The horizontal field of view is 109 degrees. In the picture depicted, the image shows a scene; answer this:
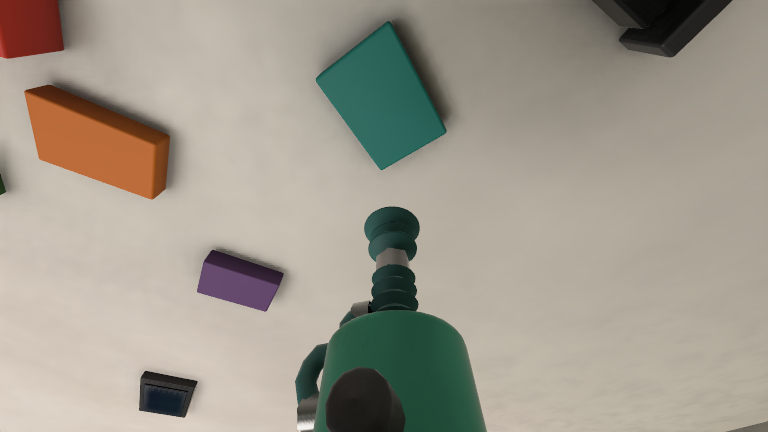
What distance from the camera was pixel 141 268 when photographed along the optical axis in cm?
29.9

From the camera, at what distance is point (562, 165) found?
224 millimetres

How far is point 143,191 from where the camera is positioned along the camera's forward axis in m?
0.218

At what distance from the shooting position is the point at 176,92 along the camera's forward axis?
0.626 feet

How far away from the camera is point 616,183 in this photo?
9.22 inches

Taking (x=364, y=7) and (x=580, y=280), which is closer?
(x=364, y=7)

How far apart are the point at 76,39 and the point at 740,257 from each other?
593mm

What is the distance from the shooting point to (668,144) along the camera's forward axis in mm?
213

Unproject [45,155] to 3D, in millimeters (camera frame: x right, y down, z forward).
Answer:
(-244, -44, 200)

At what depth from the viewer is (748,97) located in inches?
7.57

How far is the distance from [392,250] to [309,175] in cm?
14.8

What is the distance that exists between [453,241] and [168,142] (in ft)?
0.832

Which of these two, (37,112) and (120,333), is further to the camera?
(120,333)

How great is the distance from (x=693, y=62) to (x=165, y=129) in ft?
1.199

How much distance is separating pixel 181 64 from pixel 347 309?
28.3 cm

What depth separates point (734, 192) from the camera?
0.240m

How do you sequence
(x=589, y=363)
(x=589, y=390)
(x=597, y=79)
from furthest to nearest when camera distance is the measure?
(x=589, y=390), (x=589, y=363), (x=597, y=79)

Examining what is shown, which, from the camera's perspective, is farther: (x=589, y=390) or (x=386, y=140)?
(x=589, y=390)

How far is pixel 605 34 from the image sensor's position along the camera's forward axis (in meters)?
0.170

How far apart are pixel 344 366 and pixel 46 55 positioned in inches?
10.75

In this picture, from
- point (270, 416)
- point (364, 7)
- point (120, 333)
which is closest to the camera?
point (364, 7)

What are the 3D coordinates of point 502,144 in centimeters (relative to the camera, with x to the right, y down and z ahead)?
(9.1, -5.5, 21.3)

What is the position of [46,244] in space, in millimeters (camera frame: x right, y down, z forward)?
(-338, 29, 278)
